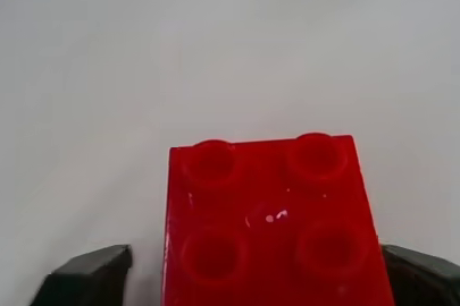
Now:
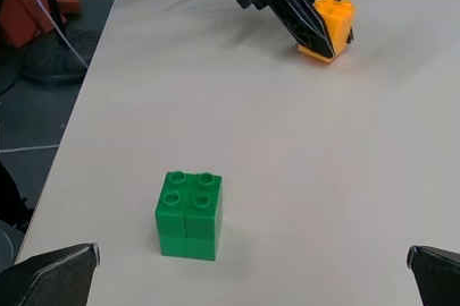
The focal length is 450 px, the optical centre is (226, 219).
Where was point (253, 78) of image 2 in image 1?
out of view
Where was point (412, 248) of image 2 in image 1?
on the gripper
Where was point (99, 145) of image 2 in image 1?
out of view
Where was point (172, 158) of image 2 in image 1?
out of view
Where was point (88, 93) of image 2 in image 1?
out of view
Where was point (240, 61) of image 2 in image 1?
out of view
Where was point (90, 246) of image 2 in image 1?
on the gripper
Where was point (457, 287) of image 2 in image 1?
on the gripper
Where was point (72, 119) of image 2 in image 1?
out of view
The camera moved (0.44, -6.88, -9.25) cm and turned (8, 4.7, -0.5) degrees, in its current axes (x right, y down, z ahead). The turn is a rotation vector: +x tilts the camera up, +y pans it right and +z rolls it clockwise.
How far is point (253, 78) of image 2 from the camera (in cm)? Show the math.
Match in image 1: out of view, so can't triangulate
Depth ≈ 35.0 cm
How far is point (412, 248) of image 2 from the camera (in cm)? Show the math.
Match in image 1: it moves with the camera, so can't triangulate
Depth ≈ 10.2 cm
